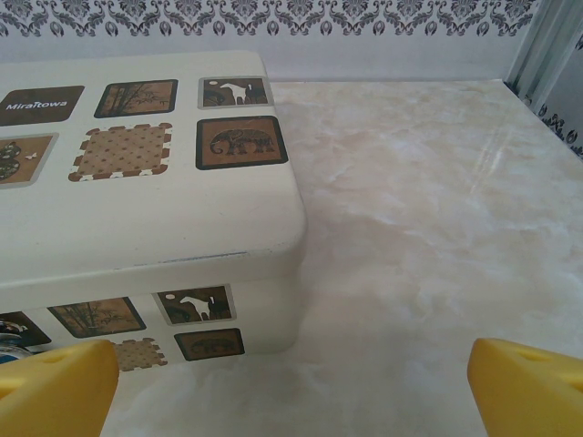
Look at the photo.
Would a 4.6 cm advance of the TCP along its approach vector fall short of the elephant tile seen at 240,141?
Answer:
yes
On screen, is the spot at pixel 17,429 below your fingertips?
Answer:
yes
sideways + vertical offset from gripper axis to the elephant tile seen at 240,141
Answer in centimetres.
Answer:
2.4 cm left, then 3.5 cm up
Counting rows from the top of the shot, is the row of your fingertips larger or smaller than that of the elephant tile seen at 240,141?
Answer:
larger
